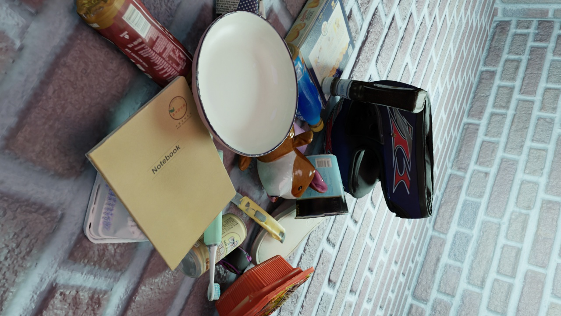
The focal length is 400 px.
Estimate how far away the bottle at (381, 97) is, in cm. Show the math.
Edge pixels: (322, 82), (425, 102)
True size ≈ 20.2 cm
Size in the image = √((425 − 322)² + (102 − 82)²) = 105 px
Distance from the camera = focal length × true size / size in the image = 400 × 20.2 / 105 = 77.0 cm
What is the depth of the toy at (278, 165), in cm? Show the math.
Edge pixels: (238, 160), (311, 140)
True size ≈ 13.1 cm
Size in the image = √((311 − 238)² + (160 − 140)²) = 76 px
Distance from the camera = focal length × true size / size in the image = 400 × 13.1 / 76 = 68.9 cm
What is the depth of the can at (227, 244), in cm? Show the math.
Edge pixels: (184, 274), (242, 220)
True size ≈ 12.7 cm
Size in the image = √((242 − 184)² + (274 − 220)²) = 79 px
Distance from the camera = focal length × true size / size in the image = 400 × 12.7 / 79 = 64.3 cm
